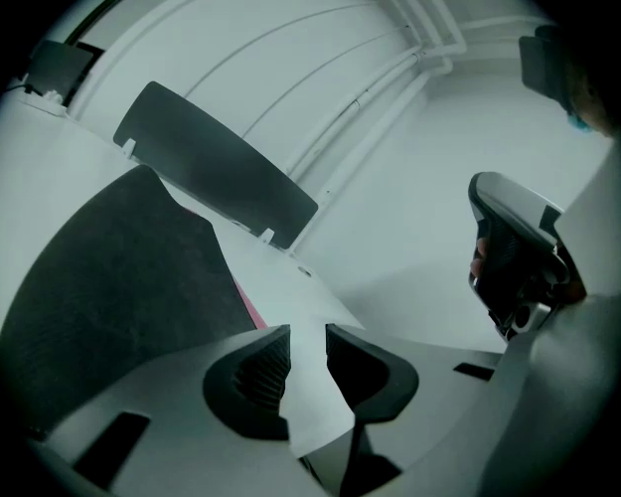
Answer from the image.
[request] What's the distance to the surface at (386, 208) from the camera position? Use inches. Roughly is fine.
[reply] 26
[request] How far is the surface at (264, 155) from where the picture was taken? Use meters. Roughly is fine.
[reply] 0.57
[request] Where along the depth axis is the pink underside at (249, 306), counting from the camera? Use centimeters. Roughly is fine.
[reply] 20
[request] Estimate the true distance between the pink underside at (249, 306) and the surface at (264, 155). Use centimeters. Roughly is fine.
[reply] 61
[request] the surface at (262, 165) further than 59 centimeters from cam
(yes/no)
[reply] no
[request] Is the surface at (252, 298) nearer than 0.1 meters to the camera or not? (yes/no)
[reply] no
